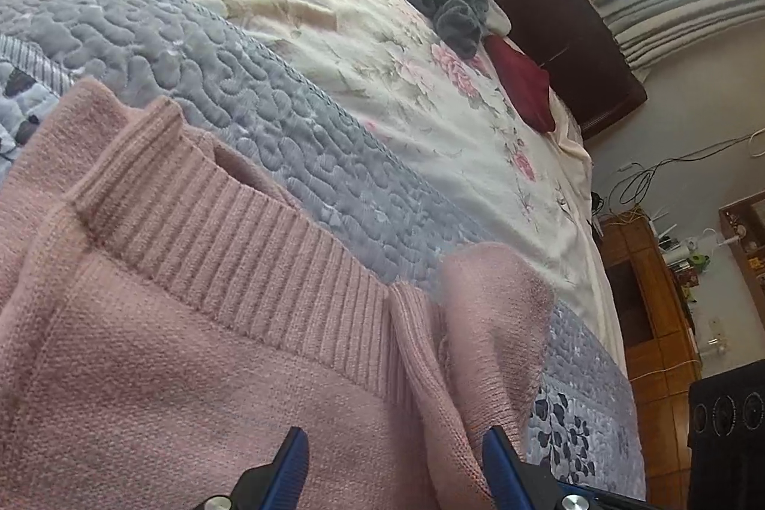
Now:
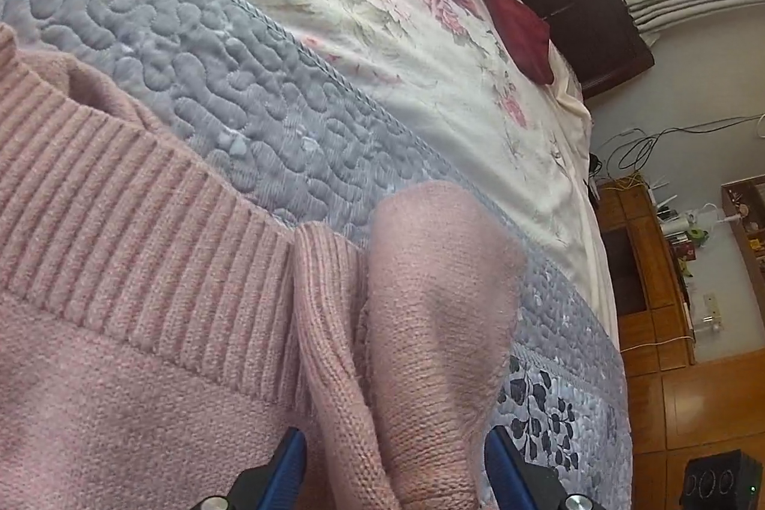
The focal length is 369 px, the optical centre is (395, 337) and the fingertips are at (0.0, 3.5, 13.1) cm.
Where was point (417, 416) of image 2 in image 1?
[489, 414]
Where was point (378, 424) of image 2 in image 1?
[463, 420]
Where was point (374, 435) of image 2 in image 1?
[462, 428]
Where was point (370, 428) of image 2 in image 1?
[460, 423]
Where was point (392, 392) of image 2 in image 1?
[473, 399]
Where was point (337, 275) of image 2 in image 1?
[424, 321]
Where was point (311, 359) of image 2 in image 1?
[416, 378]
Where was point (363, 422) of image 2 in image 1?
[455, 418]
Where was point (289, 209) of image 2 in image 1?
[373, 269]
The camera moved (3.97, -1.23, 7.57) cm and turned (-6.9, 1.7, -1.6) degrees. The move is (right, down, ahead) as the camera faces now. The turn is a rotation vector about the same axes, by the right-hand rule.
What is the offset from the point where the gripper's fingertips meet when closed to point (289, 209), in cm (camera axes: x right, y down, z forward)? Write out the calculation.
Match in image 1: (373, 269)
Lens distortion: too large to triangulate
Depth: about 20.2 cm
Right of the camera: about -6.2 cm
Down from the camera: about -7.5 cm
Offset = (right, down, depth) - fingertips = (-6.2, -7.5, 20.2) - (0.0, 3.5, 13.1) = (-6.2, -11.0, 7.1) cm
Between the fingers? no
